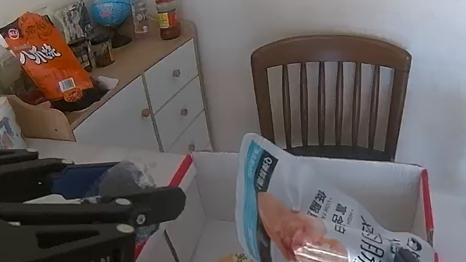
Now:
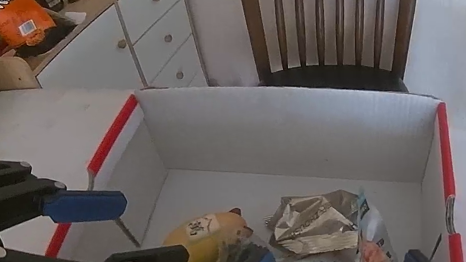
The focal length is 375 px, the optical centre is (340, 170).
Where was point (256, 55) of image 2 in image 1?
[264, 134]
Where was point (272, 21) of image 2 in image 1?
[279, 104]
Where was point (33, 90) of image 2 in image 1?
[69, 143]
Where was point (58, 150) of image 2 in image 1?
hidden
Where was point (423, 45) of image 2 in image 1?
[412, 129]
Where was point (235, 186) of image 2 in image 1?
hidden
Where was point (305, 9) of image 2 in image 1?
[308, 95]
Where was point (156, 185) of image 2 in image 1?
[198, 230]
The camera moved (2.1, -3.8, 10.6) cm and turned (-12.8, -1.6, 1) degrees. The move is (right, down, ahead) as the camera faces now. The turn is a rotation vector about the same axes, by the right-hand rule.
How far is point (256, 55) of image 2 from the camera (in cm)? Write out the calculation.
Match in image 1: (264, 134)
Lens distortion: too large to triangulate
Estimated depth: about 96.7 cm
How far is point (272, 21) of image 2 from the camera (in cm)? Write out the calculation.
Match in image 1: (279, 104)
Lens distortion: too large to triangulate
Estimated depth: about 92.9 cm
